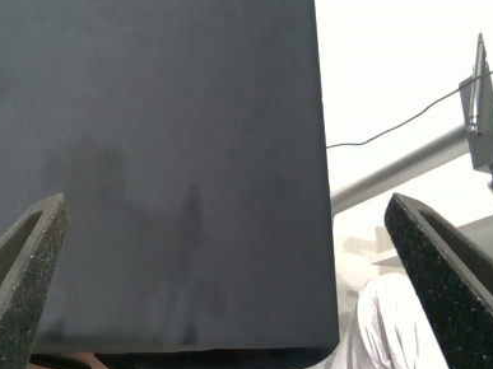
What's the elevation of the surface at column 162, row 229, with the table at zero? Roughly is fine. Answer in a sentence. Measured up from the table, the surface at column 162, row 229 is at 0cm.
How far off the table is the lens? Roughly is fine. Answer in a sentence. The camera is 32cm above the table.
